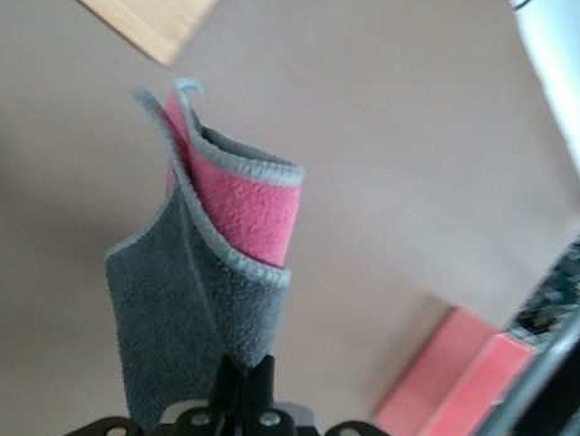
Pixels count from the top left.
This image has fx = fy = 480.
### Tell me which of the point at (x=129, y=352) and the point at (x=399, y=430) is more distant from the lens.
a: the point at (x=129, y=352)
b: the point at (x=399, y=430)
b: the point at (x=399, y=430)

### Check whether the distance from the camera to the point at (x=324, y=340) is below 0.6 m.
a: Yes
b: No
b: No

### Identify the one closer to the camera: the point at (x=379, y=308) or the point at (x=302, y=0).
a: the point at (x=379, y=308)
b: the point at (x=302, y=0)
b: the point at (x=302, y=0)

### What is the depth value of the point at (x=173, y=71)?
a: 0.43 m
b: 0.23 m
a: 0.43 m

### What is the depth value of the point at (x=70, y=295)?
a: 0.47 m
b: 0.69 m
a: 0.47 m

